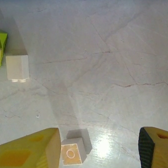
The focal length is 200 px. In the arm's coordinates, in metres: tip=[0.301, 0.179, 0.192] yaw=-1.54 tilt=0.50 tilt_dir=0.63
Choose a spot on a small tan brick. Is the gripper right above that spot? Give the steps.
Small tan brick: at (74, 151)
Spot straight below the gripper: (138, 83)
Offset right in the picture: about -0.090 m
Offset up in the picture: about -0.098 m
Picture right, in the arm's axes = (cos(yaw), sin(yaw)) = (cos(-1.54), sin(-1.54)) = (0.031, -1.000)
Picture up, in the arm's axes = (-sin(yaw), cos(yaw)) = (1.000, 0.031)
Move = offset right * picture right + offset up * picture up = -0.090 * (0.031, -1.000) + (-0.098) * (1.000, 0.031) = (-0.101, 0.087) m
Target = tip + move = (0.301, 0.179) + (-0.101, 0.087) = (0.200, 0.266) m
Distance to move = sqrt((-0.101)^2 + 0.087^2) = 0.133 m
Lined up (within 0.02 m)? 0.133 >= 0.02, so no
